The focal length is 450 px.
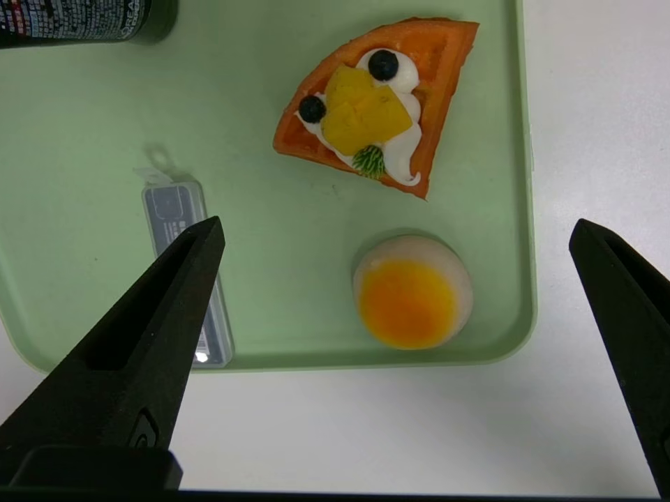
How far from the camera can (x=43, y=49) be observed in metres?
0.290

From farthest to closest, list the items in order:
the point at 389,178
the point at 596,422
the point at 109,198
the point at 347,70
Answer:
1. the point at 109,198
2. the point at 596,422
3. the point at 389,178
4. the point at 347,70

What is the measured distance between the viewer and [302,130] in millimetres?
231

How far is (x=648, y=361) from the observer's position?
8.0cm

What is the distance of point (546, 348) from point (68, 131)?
1.097 ft

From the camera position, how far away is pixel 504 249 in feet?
0.842

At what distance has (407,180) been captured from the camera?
0.221 metres

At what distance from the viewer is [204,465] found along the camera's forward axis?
0.365 m

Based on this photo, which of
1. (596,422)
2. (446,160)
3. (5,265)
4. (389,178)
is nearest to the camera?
(389,178)

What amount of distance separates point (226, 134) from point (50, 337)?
0.739ft

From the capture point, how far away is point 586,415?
0.903 ft

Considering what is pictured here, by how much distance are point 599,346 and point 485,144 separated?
13.9 cm

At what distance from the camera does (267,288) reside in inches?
11.84

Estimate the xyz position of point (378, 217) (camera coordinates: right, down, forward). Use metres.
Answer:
(0.026, -0.020, 0.269)

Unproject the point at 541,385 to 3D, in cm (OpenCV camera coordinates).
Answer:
(13.0, 8.4, 27.7)

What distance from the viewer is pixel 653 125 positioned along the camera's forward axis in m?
0.222

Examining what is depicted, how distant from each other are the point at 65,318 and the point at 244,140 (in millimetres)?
206

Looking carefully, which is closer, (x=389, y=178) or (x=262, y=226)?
(x=389, y=178)

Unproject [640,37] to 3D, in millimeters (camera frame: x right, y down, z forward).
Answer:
(149, -105, 214)

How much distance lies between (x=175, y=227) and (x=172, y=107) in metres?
0.074

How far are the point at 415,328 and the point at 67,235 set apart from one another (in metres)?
0.252

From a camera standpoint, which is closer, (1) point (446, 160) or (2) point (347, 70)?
(2) point (347, 70)
